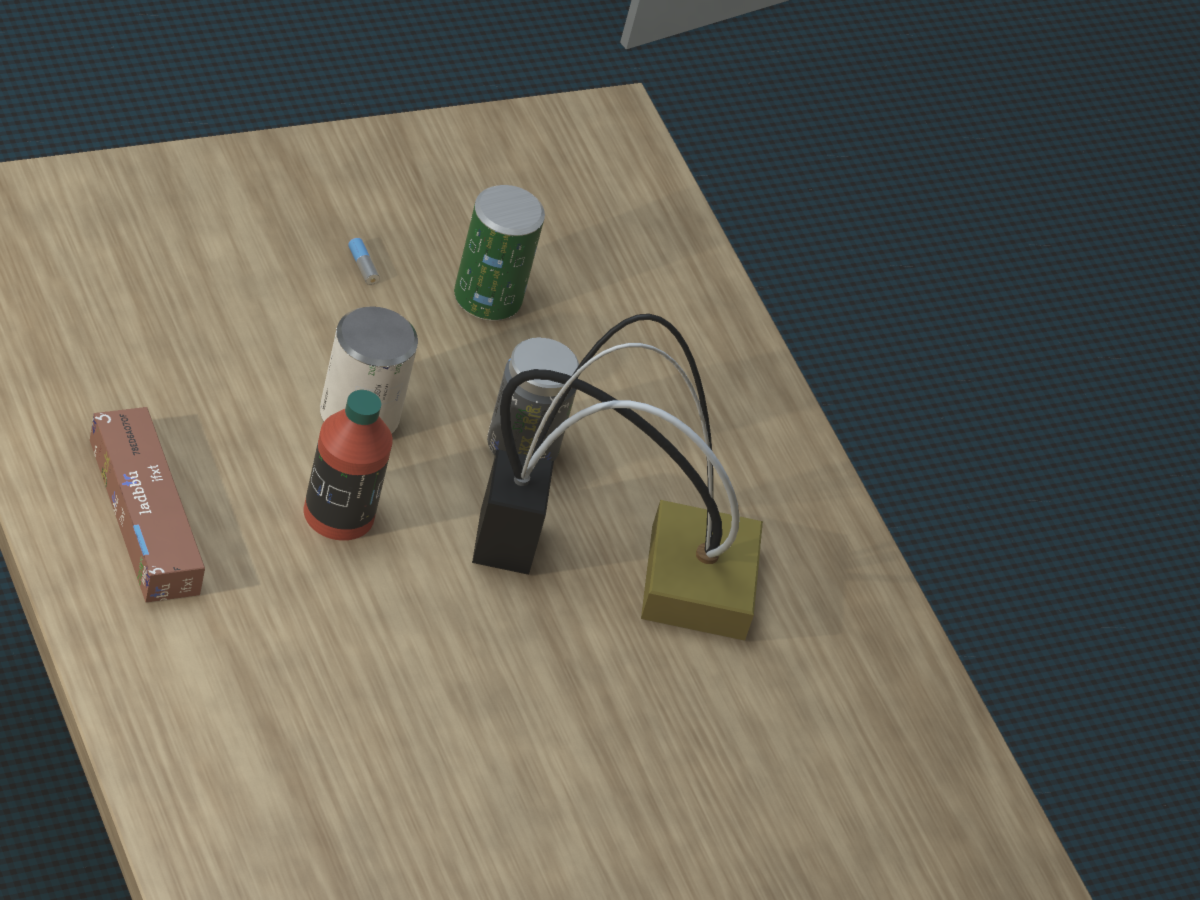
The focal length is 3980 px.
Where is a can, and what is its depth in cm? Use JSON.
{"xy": [499, 252], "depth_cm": 368.8}
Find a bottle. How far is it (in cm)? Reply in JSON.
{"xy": [348, 469], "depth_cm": 346.7}
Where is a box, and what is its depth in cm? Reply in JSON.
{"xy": [147, 504], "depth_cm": 346.7}
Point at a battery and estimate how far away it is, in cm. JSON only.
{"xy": [364, 261], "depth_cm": 375.9}
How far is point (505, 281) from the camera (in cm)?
371.6
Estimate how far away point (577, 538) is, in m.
3.592
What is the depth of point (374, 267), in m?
3.758
